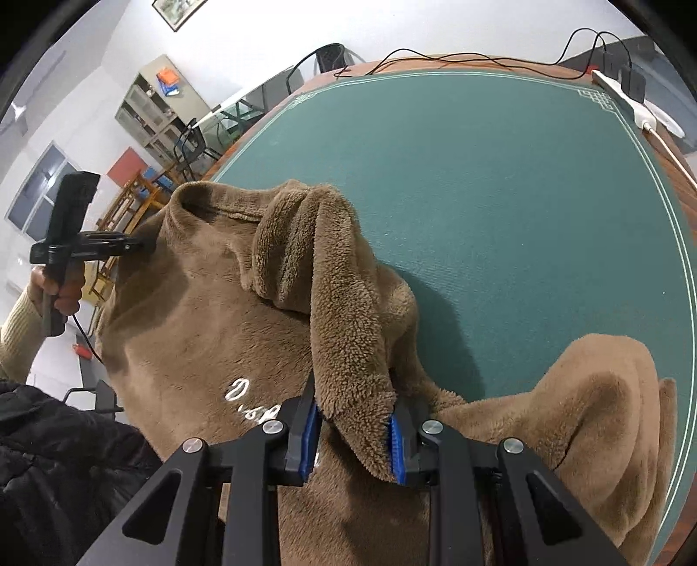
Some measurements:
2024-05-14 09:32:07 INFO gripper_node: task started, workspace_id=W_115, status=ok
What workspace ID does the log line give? W_115
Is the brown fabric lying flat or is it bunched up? The brown fabric is bunched up and partly lifted.
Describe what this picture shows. Black gripper jaws pinch a fuzzy brown cloth over a green tabletop, while a person's hand at the left holds another black device near the cloth's edge.
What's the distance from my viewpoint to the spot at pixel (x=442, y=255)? I'd say 170mm.
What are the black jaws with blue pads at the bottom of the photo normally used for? Gripping and holding objects
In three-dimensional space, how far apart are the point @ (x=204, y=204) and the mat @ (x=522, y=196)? ~277mm
